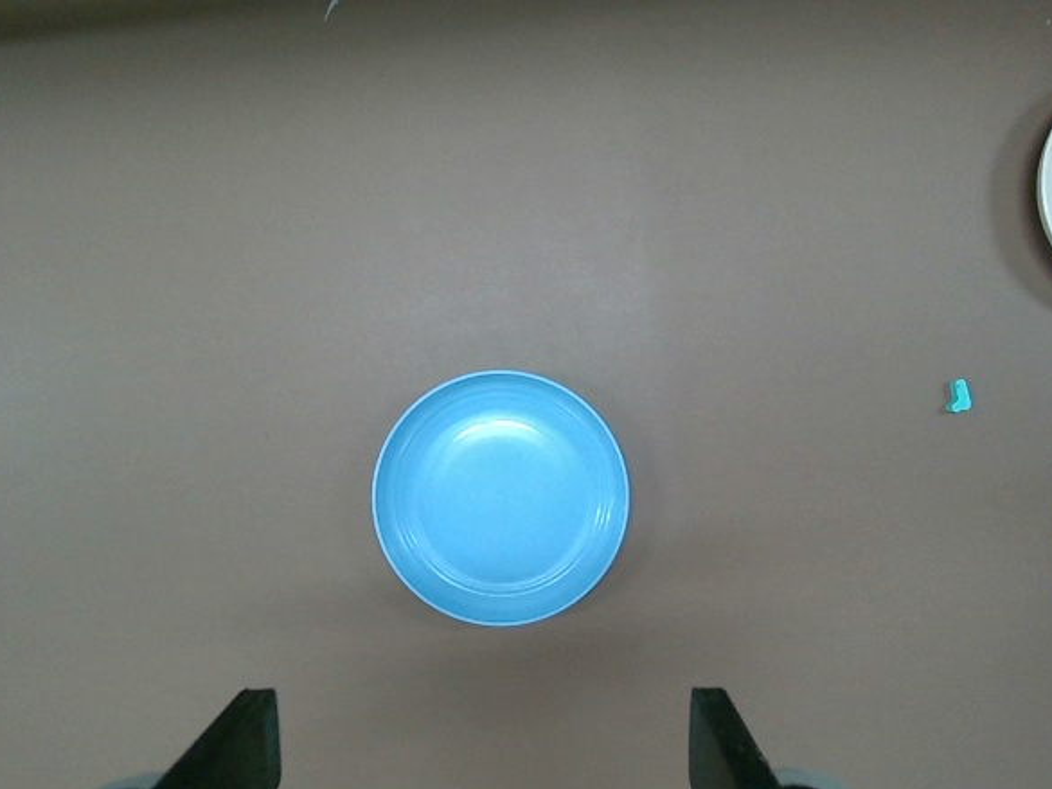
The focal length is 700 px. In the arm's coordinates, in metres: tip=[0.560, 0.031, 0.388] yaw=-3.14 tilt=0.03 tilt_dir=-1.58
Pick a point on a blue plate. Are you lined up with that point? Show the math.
Blue plate: at (500, 500)
Where the gripper would land: (518, 487)
Offset right in the picture ≈ -0.014 m
Offset up in the picture ≈ -0.010 m
Picture right, in the arm's axes = (cos(yaw), sin(yaw)) = (cos(-3.14), sin(-3.14)) = (-1.000, -0.002)
Picture up, in the arm's axes = (-sin(yaw), cos(yaw)) = (0.002, -1.000)
Move = offset right × picture right + offset up × picture up = -0.014 × (-1.000, -0.002) + (-0.010) × (0.002, -1.000) = (0.014, 0.010) m
Goal = tip + move = (0.560, 0.031) + (0.014, 0.010) = (0.574, 0.041) m
Length of the move = √(0.014² + 0.010²) = 0.017 m
Lined up (within 0.02 m)? 0.017 < 0.02, so yes
